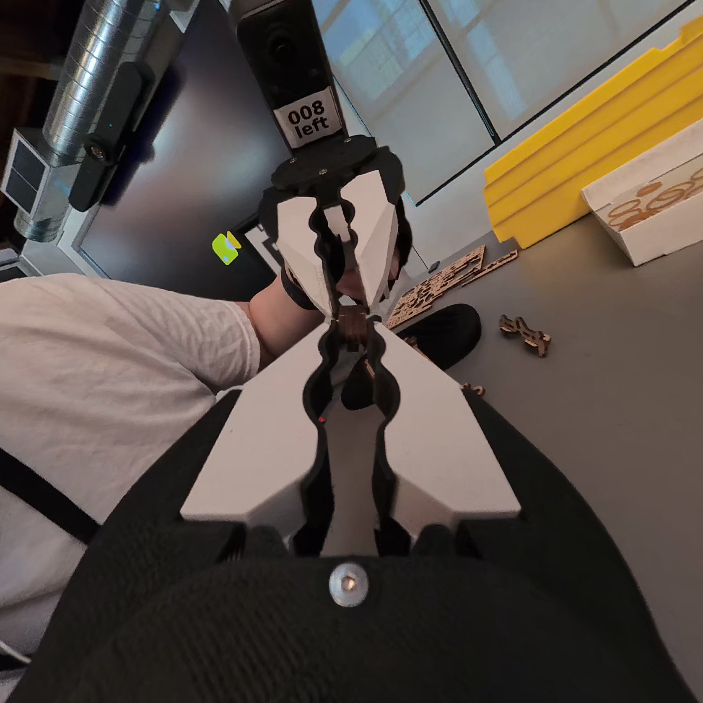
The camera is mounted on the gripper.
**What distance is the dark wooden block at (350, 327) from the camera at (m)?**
0.140 metres

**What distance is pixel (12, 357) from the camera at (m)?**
0.284 metres

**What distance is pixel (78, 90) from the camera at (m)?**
2.329 metres

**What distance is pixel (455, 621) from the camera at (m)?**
0.047 metres

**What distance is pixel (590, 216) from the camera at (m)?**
0.409 metres

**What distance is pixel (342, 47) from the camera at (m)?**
2.413 metres

